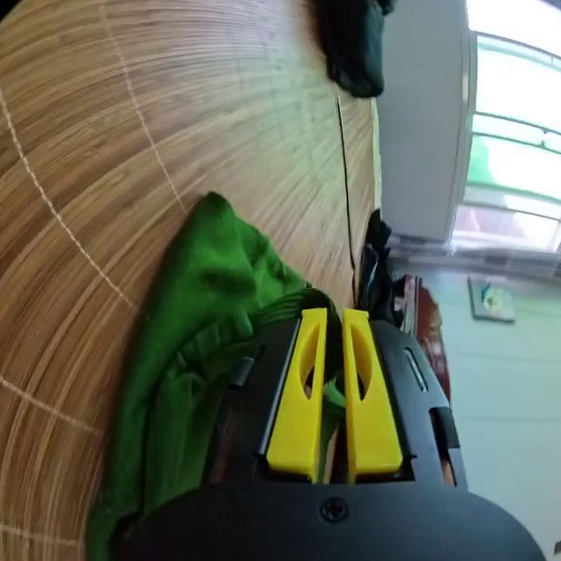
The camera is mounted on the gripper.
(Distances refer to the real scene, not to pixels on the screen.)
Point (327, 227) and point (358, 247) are 473 mm apart.
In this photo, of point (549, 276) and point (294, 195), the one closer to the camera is point (294, 195).
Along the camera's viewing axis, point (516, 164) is 1925 mm out.
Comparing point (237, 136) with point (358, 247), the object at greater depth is point (358, 247).
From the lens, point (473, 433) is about 1651 mm away.
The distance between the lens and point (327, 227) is 634 mm.
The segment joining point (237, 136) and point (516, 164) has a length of 3489 mm.
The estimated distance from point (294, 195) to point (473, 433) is 2788 mm.
